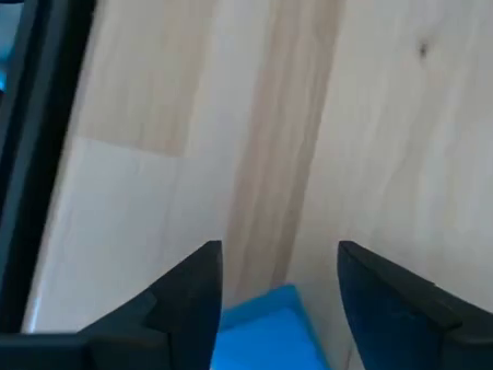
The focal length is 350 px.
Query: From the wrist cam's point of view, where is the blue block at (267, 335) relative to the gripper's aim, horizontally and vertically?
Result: 0.6 cm left and 1.6 cm down.
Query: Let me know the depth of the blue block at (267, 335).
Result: 9.8 cm.
